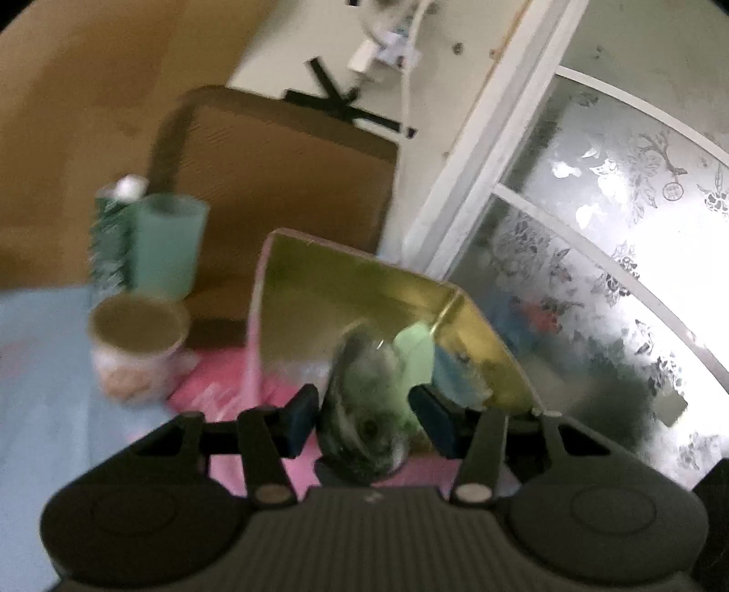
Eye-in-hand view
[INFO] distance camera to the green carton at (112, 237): 25.8 centimeters
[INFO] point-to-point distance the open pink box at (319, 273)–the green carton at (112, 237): 27.1 centimeters
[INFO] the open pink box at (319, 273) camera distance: 45.2 centimeters
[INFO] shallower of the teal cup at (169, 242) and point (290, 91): The teal cup at (169, 242)
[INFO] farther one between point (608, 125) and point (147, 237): Point (608, 125)
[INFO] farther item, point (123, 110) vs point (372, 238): Point (372, 238)
